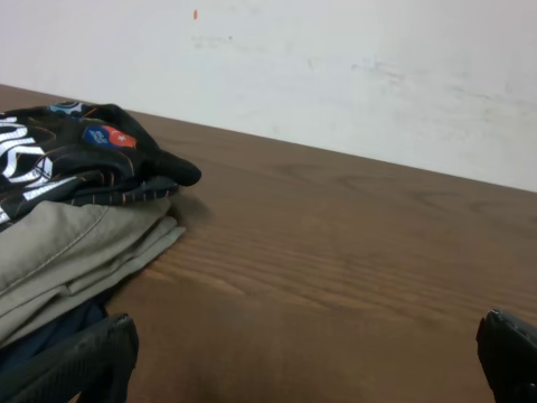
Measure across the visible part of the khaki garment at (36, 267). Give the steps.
True size ≈ 6.2 cm
Edge pixels: (10, 229), (65, 310)
Size in pixels = √((65 - 10)² + (310 - 229)²) = 98 px
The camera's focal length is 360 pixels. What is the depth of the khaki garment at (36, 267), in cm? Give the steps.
Depth = focal length · true size / size in pixels = 360 · 6.2 / 98 = 22.8 cm
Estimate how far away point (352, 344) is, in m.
0.30
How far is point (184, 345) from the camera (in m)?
0.27
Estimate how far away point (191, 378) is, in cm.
24.9
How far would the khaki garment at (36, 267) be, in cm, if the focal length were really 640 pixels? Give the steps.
Depth = focal length · true size / size in pixels = 640 · 6.2 / 98 = 40.5 cm
